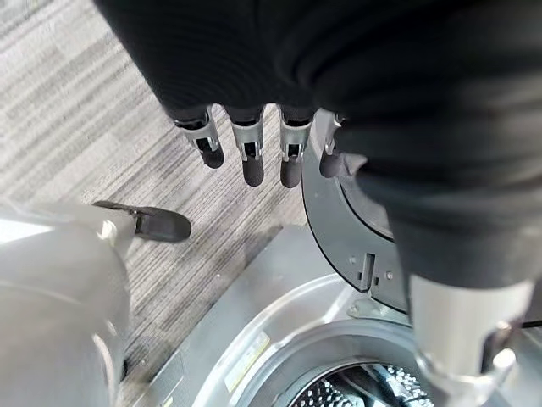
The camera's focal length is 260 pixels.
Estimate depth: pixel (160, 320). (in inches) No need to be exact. 23 inches.
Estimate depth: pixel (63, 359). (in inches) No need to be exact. 6 inches.
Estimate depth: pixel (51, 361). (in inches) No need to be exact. 5 inches.
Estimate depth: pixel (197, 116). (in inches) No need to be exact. 4 inches.
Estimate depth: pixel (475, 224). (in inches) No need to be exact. 2 inches.
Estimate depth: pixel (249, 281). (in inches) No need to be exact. 22 inches.
